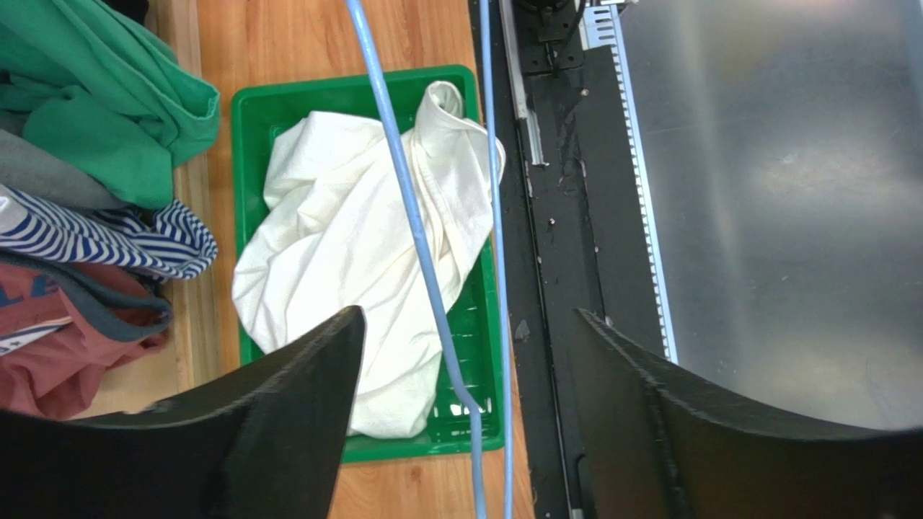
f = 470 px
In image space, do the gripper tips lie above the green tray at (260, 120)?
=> no
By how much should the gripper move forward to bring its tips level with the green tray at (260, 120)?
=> 13.9 in
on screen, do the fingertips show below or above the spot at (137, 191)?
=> below
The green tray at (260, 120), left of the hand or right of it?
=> left
